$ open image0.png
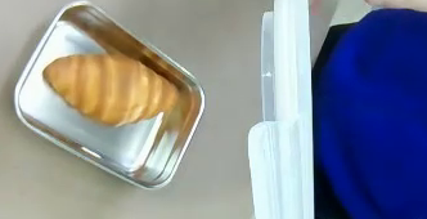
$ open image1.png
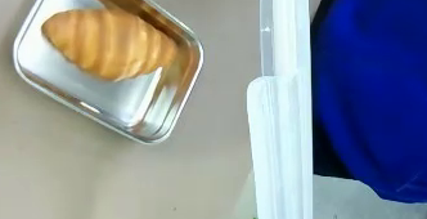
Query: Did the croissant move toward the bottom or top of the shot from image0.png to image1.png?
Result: top
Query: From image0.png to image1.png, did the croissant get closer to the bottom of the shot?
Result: no
